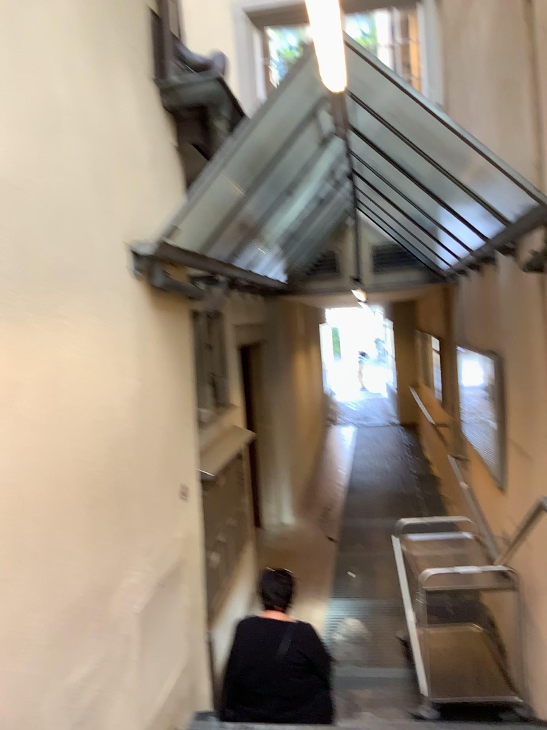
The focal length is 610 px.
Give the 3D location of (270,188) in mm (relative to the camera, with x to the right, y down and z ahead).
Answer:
(-22, -961, 3346)

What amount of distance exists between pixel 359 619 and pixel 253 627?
190 cm

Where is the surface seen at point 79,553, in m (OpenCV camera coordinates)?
(-0.67, 0.65, 2.08)

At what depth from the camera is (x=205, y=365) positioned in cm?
461

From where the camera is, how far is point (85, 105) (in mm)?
2250

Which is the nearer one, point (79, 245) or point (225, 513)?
point (79, 245)

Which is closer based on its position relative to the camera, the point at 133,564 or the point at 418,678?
the point at 133,564

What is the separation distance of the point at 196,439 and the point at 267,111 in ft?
5.81

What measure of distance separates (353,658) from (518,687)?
3.45ft

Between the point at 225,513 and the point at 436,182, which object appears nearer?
the point at 436,182

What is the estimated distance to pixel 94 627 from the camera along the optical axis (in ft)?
7.05

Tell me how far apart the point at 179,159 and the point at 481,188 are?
5.04ft

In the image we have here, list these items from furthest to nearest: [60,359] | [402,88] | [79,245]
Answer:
[402,88]
[79,245]
[60,359]

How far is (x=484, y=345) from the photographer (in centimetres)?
449

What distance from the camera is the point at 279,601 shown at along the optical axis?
2.94m

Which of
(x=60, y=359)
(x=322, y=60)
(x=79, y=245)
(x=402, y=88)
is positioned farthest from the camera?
(x=322, y=60)

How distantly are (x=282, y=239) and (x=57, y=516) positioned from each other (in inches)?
107

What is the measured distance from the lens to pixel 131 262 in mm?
2605

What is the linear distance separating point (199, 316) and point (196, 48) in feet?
5.92

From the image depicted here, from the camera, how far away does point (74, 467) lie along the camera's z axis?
2.07m

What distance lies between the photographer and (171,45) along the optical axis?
296cm

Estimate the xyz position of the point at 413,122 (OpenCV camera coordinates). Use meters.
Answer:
(0.60, -1.05, 2.65)

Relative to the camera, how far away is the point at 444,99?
3889mm
